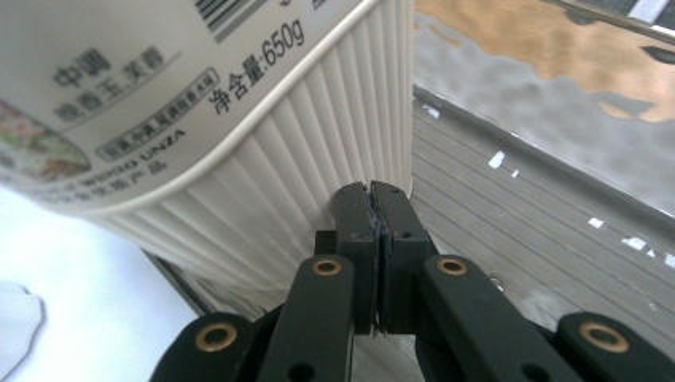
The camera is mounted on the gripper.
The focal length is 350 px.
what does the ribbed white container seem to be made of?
it looks like it's made of plastic.
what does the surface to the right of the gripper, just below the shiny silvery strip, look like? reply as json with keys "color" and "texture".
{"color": "grey", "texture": "ridged lines"}
Where along the depth axis is point (535, 292), counting from the camera?
In camera coordinates, point (535, 292) has a depth of 5.8 in.
Would you say the tray floor at (526, 239) sits under 4 in away from the camera? (Y/N)
N
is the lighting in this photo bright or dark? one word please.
bright
